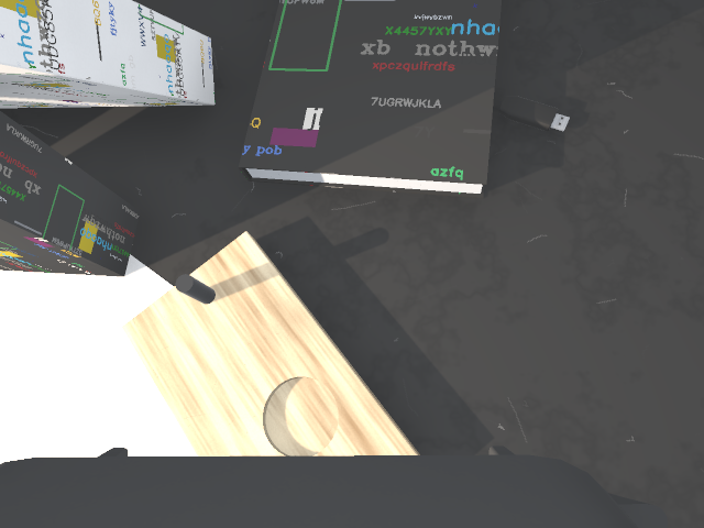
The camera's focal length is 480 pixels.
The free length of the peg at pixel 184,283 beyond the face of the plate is 2.3 cm.
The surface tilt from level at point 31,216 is 90 deg.
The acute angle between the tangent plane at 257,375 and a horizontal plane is 0 deg.
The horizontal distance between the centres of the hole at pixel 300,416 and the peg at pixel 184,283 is 7.4 cm.
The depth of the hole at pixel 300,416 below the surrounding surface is 0.4 cm.
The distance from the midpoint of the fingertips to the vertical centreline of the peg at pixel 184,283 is 9.7 cm.
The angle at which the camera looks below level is 70 deg.
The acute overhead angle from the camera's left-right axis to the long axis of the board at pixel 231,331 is 52 deg.
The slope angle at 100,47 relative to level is 90 deg.
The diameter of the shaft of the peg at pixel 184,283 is 0.8 cm.
